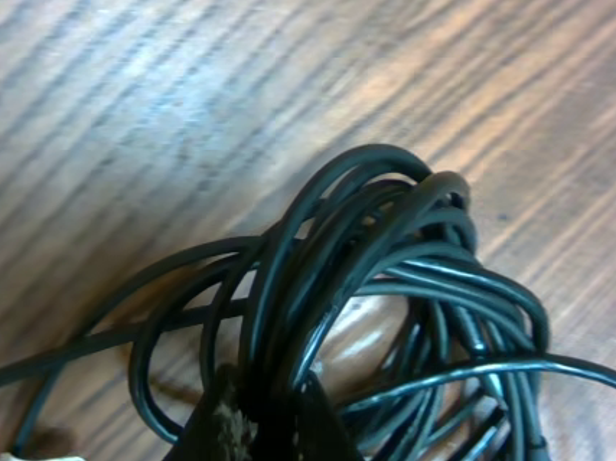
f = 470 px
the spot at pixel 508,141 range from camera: 15.5 cm.
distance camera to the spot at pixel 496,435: 15.4 cm.
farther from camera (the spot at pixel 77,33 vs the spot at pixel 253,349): The spot at pixel 77,33.
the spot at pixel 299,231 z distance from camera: 11.3 cm.
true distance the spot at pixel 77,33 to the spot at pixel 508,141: 13.2 cm.
